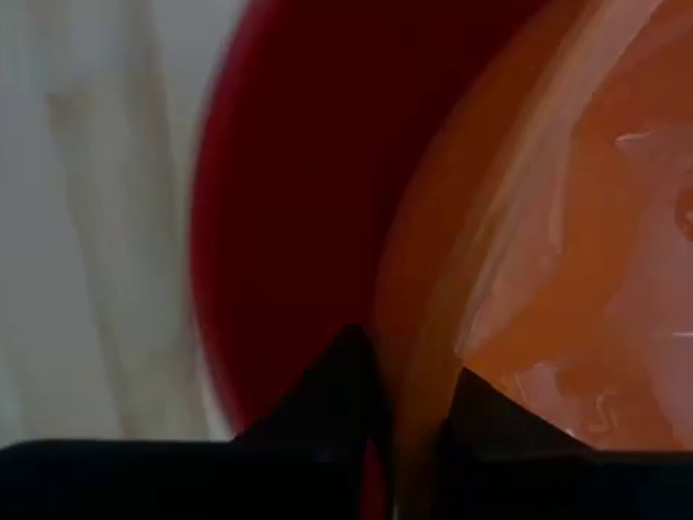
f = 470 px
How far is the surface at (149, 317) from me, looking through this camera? The surface at (149, 317) sits about 22.2 cm away.
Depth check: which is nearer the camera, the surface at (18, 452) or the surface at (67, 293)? Should be the surface at (18, 452).
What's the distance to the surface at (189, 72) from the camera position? Maybe 19.9 cm.
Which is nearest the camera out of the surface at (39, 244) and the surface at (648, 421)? The surface at (648, 421) is in front.
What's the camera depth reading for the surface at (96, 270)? 21.3 cm or so.
